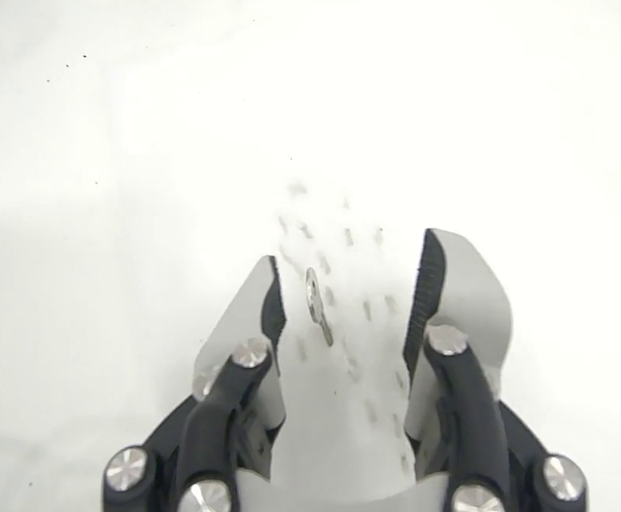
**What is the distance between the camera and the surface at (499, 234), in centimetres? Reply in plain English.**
The depth of the surface at (499, 234) is 15.3 centimetres.

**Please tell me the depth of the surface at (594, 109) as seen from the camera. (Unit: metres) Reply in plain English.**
Along the camera's viewing axis, the surface at (594, 109) is 0.172 metres out.

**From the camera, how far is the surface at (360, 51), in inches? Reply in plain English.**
The z-distance from the camera to the surface at (360, 51) is 7.4 inches.

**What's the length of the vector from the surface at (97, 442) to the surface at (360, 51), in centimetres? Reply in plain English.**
A straight line from the surface at (97, 442) to the surface at (360, 51) would be 21.1 centimetres long.

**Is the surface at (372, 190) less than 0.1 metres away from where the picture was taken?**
No

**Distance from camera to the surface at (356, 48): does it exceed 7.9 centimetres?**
Yes

